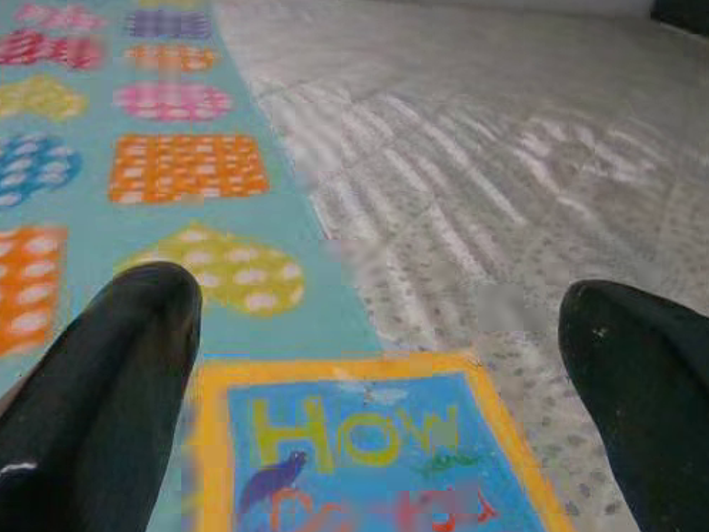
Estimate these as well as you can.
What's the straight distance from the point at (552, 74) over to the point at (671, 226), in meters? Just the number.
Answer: 0.496
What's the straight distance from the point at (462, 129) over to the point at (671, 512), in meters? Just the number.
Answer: 0.651
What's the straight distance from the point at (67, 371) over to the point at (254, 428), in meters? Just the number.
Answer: 0.219
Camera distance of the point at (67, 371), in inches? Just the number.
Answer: 2.6
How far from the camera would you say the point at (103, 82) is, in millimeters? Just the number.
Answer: 665
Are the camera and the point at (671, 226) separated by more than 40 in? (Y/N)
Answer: N
